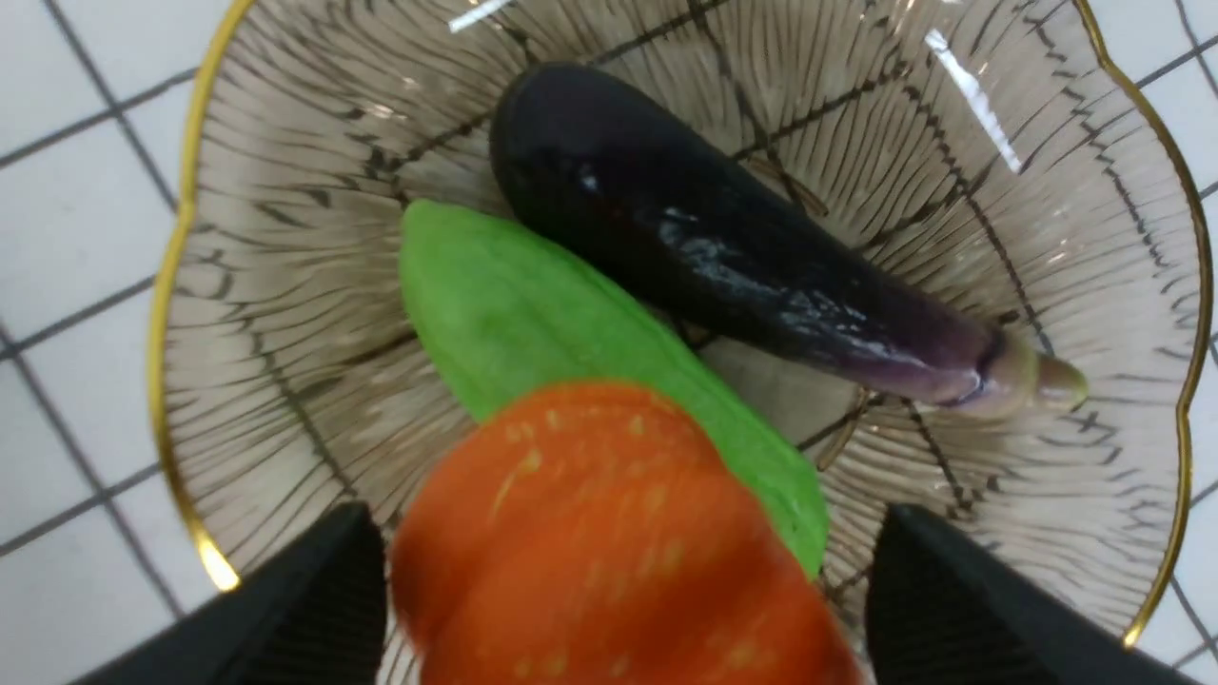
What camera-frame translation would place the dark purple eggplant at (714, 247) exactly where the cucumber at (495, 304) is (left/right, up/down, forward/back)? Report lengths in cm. 4.5 centimeters left, 1.2 centimeters down, 0.3 centimeters back
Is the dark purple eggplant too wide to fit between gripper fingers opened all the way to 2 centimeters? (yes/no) Yes
